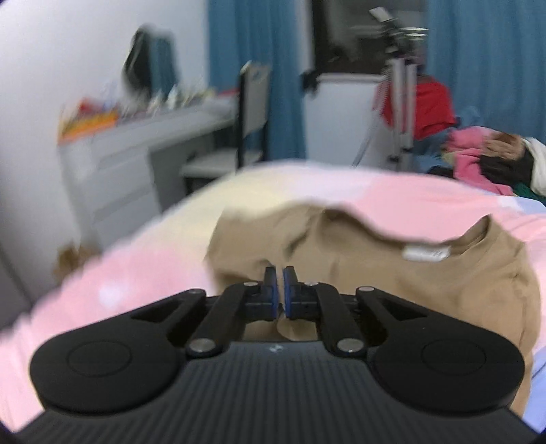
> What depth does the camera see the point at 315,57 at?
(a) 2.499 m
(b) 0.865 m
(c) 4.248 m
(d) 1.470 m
d
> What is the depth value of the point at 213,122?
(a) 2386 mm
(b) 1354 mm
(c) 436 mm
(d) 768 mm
b
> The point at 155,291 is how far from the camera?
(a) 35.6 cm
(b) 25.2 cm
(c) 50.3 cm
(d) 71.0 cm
b
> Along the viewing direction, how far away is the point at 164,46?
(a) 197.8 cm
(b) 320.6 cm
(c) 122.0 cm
c
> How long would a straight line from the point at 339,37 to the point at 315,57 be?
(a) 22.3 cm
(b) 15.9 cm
a
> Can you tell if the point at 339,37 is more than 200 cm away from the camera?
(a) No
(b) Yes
a
